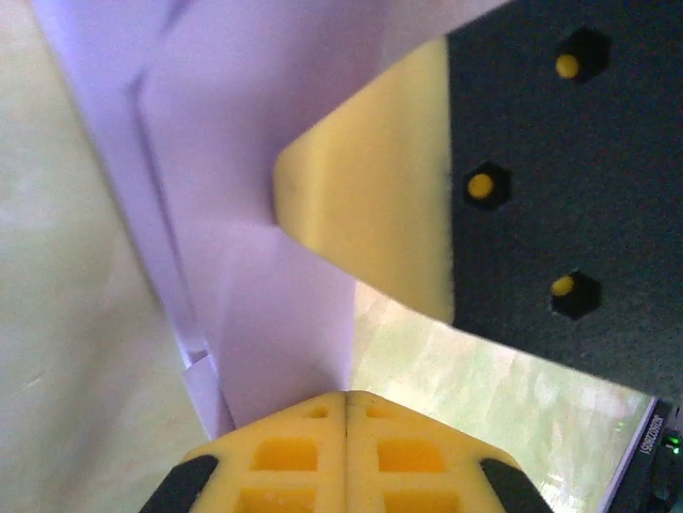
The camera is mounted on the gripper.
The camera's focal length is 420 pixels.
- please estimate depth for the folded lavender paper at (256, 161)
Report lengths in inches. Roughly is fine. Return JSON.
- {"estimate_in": 3}
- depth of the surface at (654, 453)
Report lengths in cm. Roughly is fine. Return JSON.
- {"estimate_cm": 29}
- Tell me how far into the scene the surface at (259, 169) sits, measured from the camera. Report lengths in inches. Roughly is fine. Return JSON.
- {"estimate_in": 3}
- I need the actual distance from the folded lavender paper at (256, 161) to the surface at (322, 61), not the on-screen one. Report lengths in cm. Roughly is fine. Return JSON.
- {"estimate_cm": 3}
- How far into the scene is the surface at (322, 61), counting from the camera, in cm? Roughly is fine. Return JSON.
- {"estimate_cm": 9}
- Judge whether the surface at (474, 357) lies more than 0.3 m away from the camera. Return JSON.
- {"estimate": false}
